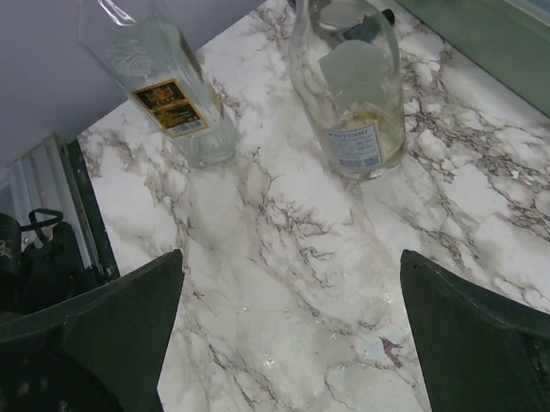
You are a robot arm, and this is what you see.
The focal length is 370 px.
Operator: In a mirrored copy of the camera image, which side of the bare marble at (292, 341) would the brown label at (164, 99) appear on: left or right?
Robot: right
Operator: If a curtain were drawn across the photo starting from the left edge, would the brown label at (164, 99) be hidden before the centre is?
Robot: yes
